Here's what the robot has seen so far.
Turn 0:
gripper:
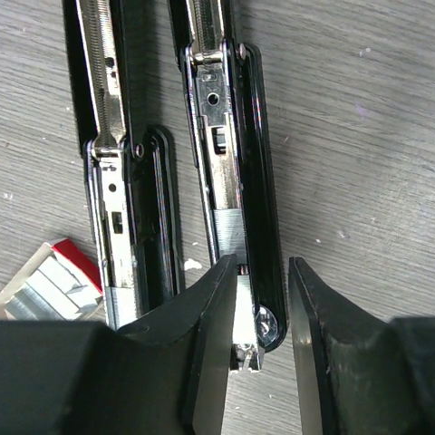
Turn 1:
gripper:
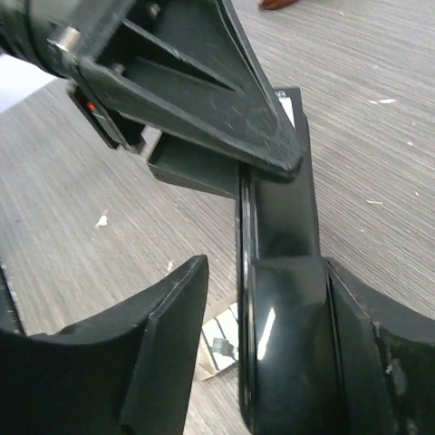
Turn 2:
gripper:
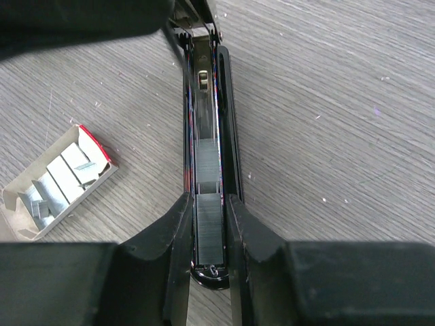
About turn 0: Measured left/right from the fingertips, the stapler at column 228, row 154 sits 13 mm left.
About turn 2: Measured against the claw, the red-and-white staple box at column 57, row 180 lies left.
